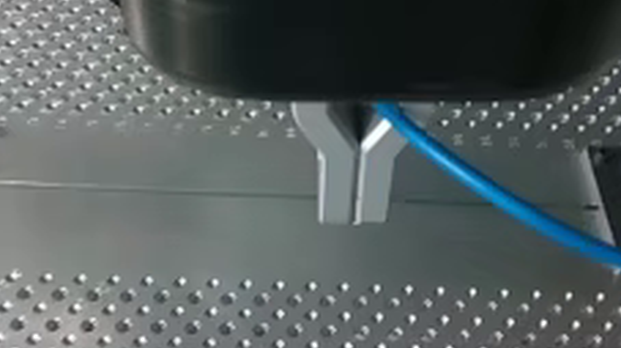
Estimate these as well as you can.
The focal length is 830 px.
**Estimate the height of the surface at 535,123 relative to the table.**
0.000 m

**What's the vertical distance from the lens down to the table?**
0.441 m

